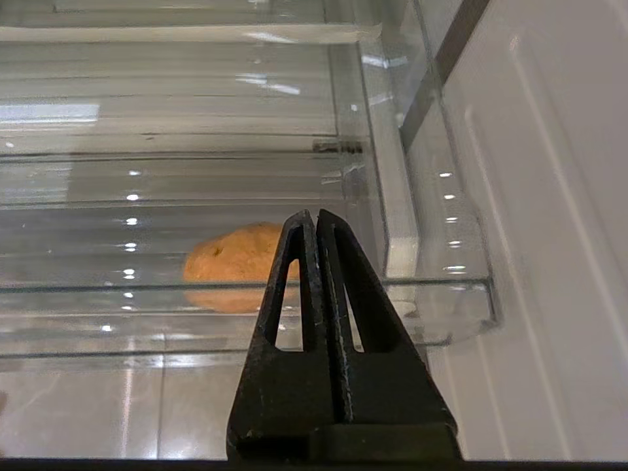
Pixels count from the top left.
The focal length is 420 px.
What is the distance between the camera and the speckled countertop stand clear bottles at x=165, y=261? no speckled countertop stand clear bottles visible
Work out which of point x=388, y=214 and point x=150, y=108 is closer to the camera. point x=388, y=214
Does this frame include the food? yes
